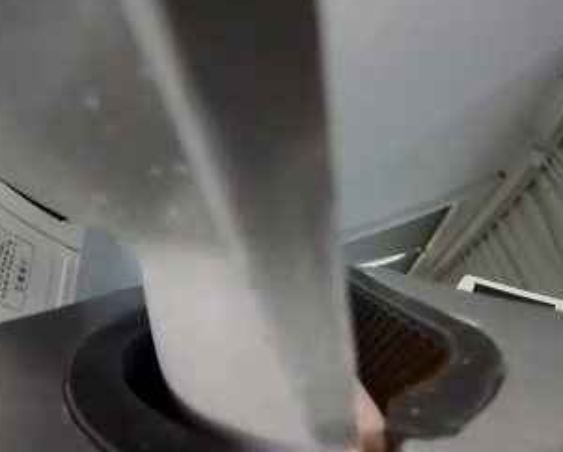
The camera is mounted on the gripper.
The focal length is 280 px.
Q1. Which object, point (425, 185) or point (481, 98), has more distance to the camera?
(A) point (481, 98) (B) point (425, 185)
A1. B

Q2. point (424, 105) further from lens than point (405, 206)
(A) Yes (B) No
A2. B

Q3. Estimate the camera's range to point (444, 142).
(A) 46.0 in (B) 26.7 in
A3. A

